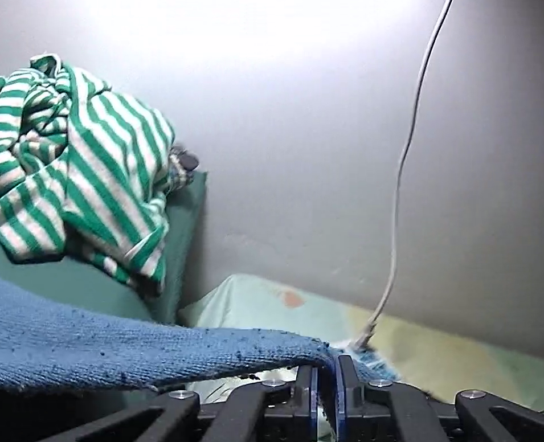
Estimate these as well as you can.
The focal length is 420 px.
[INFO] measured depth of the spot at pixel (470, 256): 69.3 cm
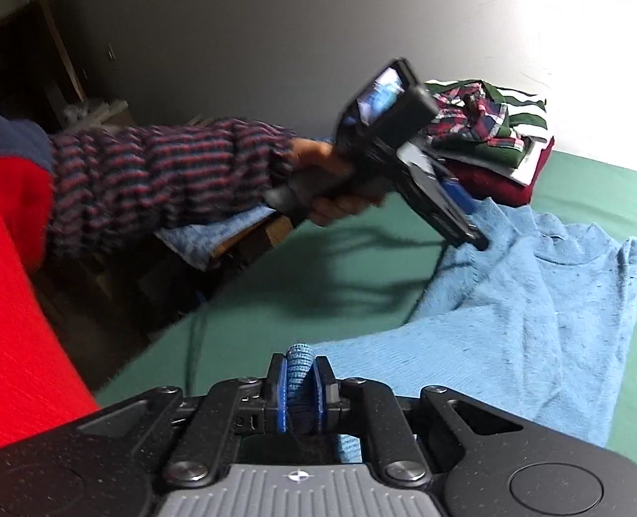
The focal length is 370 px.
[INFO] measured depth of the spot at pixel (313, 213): 36.4 cm
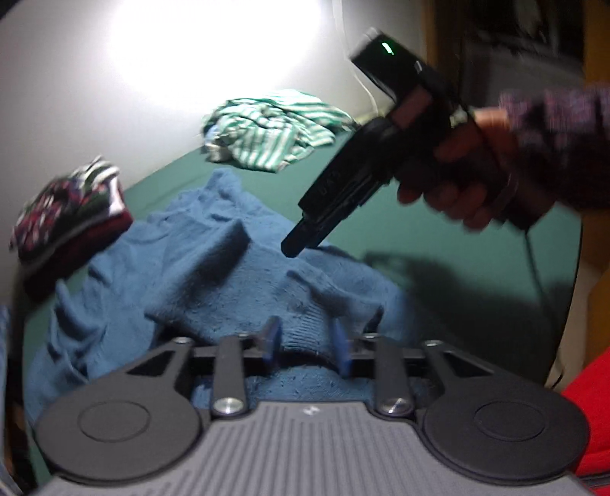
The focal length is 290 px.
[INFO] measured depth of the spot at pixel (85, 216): 35.6 cm
